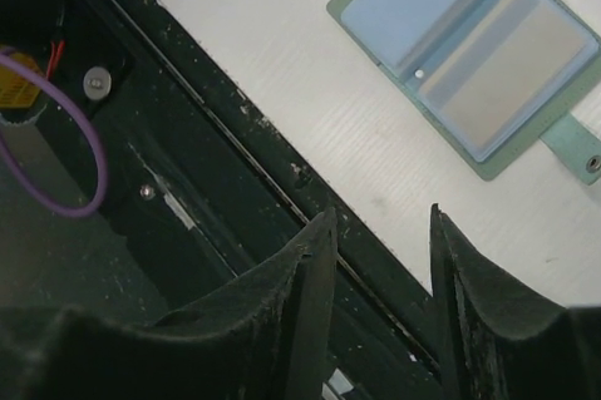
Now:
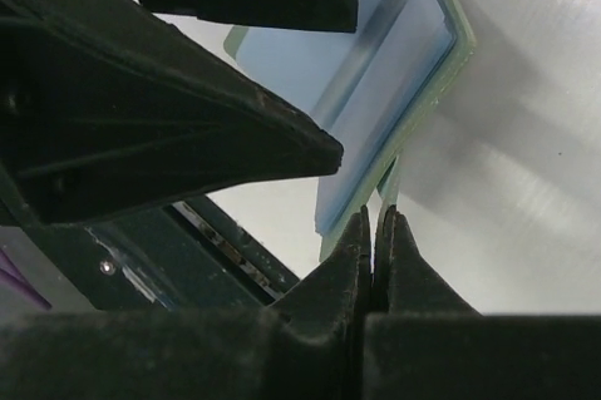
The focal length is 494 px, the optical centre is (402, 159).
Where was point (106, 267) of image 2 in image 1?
[145, 191]
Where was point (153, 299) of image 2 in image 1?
[191, 226]
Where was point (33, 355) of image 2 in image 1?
on the gripper
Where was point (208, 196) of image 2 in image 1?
[285, 135]
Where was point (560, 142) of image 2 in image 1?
out of view
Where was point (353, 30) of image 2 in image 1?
moved
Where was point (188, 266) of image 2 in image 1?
[240, 198]
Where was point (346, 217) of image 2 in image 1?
moved
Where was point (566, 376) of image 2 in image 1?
on the gripper
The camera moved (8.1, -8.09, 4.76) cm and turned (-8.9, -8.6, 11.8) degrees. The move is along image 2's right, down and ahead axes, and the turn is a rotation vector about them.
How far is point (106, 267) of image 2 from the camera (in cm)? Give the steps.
In image 1: (145, 191)
Lens distortion: small
Without the rotation = (145, 191) rotated by (8.9, 8.6, -11.8) degrees = (237, 156)
Parallax in x = 237 - 106 = 131 px
Pixels from centre = 237 - 402 = -165 px
Depth = (focal length * move right - pixels from centre * move ahead) / parallax = (494 * 8.1 - (-165) * 4.76) / 131 = (4001.4 - (-785.4)) / 131 = 4786.8 / 131 = 36.5 cm
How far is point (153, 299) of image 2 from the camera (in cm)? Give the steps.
In image 1: (191, 226)
Lens distortion: small
Without the rotation = (191, 226) rotated by (8.9, 8.6, -11.8) degrees = (285, 180)
Parallax in x = 285 - 153 = 132 px
Pixels from centre = 285 - 402 = -117 px
Depth = (focal length * move right - pixels from centre * move ahead) / parallax = (494 * 8.1 - (-117) * 4.76) / 132 = (4001.4 - (-556.92)) / 132 = 4558.32 / 132 = 34.5 cm
